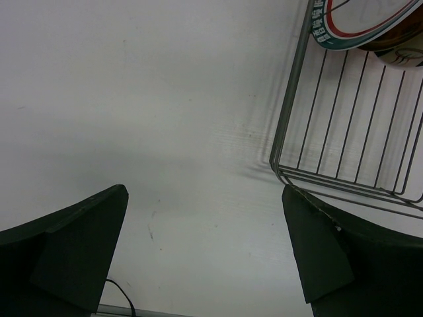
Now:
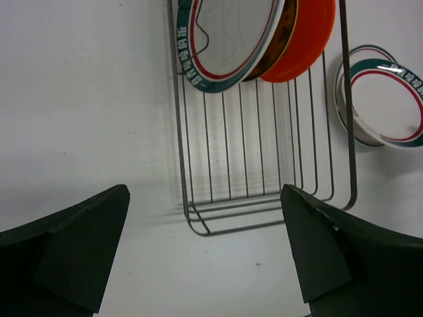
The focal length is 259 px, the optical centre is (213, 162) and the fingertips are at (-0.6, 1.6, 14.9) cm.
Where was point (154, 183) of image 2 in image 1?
[247, 137]
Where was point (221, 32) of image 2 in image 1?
out of view
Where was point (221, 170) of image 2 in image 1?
[315, 146]
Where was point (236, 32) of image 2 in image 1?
out of view
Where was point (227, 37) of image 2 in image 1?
out of view
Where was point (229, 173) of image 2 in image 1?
[322, 151]
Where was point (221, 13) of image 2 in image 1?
out of view
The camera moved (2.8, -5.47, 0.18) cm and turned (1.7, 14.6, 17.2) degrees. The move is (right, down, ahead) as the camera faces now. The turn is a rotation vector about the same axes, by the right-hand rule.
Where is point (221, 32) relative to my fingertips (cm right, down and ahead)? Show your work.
In image 1: out of view, so can't triangulate
Estimated depth ≈ 30.8 cm
Right of the camera = (x - centre x) * depth / focal length = (221 - 213) * 30.8 / 259 = 1.0 cm
Down from the camera = (y - centre y) * depth / focal length = (32 - 162) * 30.8 / 259 = -15.5 cm
From the fingertips = (right, down, depth) - fingertips = (1.0, -15.5, 30.8) - (-0.6, 1.6, 14.9) = (1.6, -17.1, 15.9) cm
Between the fingers? no
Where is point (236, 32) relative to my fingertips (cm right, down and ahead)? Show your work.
In image 1: out of view, so can't triangulate
Estimated depth ≈ 28.9 cm
Right of the camera = (x - centre x) * depth / focal length = (236 - 213) * 28.9 / 259 = 2.6 cm
Down from the camera = (y - centre y) * depth / focal length = (32 - 162) * 28.9 / 259 = -14.5 cm
From the fingertips = (right, down, depth) - fingertips = (2.6, -14.5, 28.9) - (-0.6, 1.6, 14.9) = (3.2, -16.1, 14.0) cm
Between the fingers? no
